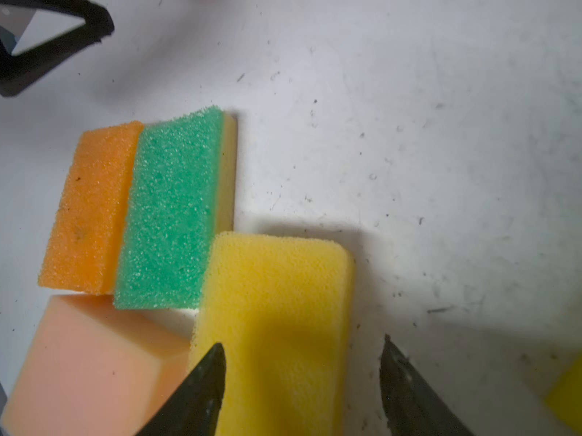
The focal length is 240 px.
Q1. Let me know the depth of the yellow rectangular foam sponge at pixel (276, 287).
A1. 11.0 cm

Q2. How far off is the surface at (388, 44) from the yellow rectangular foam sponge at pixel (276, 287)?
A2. 14.6 cm

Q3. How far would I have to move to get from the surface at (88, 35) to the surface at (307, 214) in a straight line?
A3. 19.0 cm

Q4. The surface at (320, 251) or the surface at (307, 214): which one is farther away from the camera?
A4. The surface at (307, 214)

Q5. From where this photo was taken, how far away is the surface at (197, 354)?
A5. 11.5 cm

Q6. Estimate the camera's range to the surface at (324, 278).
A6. 10.2 cm

